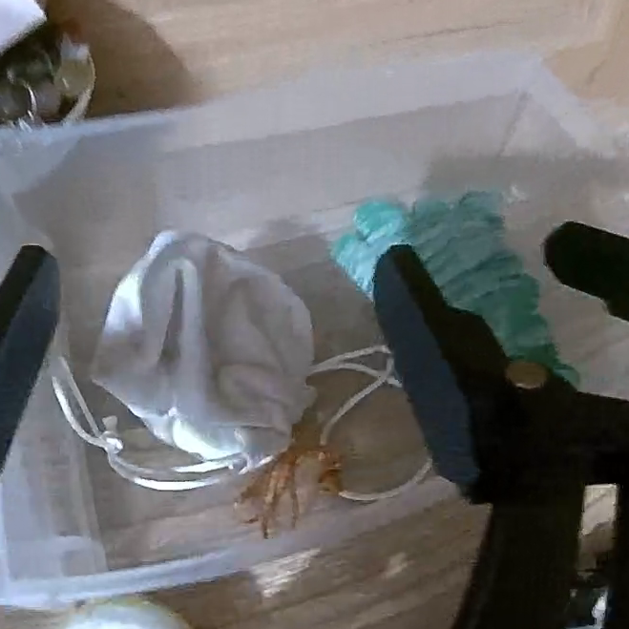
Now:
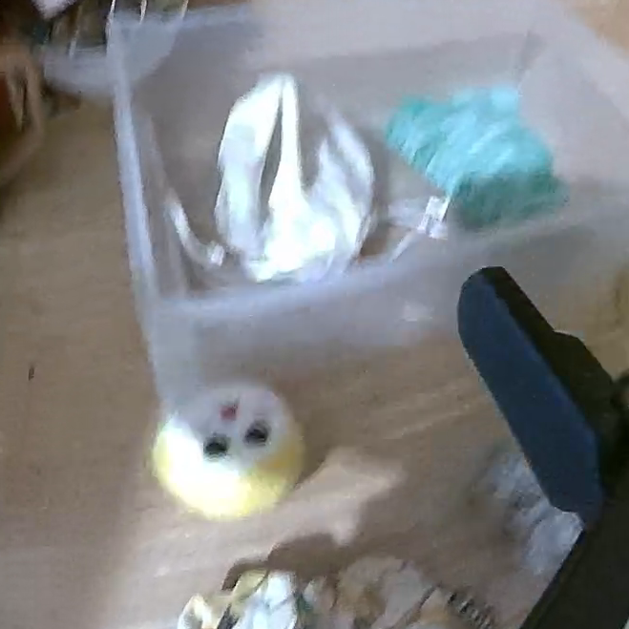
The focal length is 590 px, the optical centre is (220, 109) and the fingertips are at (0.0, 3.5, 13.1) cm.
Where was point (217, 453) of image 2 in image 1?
out of view
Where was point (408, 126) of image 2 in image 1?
[360, 244]
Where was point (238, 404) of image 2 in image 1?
out of view
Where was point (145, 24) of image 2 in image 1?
[27, 138]
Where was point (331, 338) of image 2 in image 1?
[242, 569]
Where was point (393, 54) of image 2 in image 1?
[342, 146]
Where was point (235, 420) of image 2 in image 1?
out of view
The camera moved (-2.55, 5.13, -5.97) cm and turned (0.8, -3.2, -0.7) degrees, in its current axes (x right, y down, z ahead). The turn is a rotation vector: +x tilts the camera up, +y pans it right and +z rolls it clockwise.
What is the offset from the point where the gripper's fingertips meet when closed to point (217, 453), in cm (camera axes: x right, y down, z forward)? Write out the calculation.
Same point in image 1: out of view, so can't triangulate
Estimated depth ≈ 15.4 cm
Right of the camera ≈ -0.1 cm
Down from the camera ≈ 10.2 cm
From the fingertips = (right, down, depth) - fingertips = (-0.1, 10.2, 15.4) - (0.0, 3.5, 13.1) = (-0.1, 6.7, 2.3) cm
Would closing now pinch that exact spot? no
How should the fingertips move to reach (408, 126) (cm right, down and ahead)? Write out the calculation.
Same point in image 1: (360, 244)
Lens distortion: small
With the camera's turn undone = (360, 244) rotated by (-0.8, 3.2, 0.7) degrees = (394, 257)
Parallax in y = 257 - 126 = 131 px
Pixels from centre = 257 - 109 = 148 px
Depth = (focal length × move down - pixels from centre × move ahead) / parallax = (590 × 5.13 - 148 × (-5.97)) / 131 = (3026.7 - (-883.56)) / 131 = 3910.26 / 131 = 29.8 cm
Right of the camera ≈ 9.9 cm
Down from the camera ≈ 0.9 cm
From the fingertips = (right, down, depth) - fingertips = (9.9, 0.9, 29.8) - (0.0, 3.5, 13.1) = (9.9, -2.6, 16.7) cm
Would closing now pinch that exact spot? no
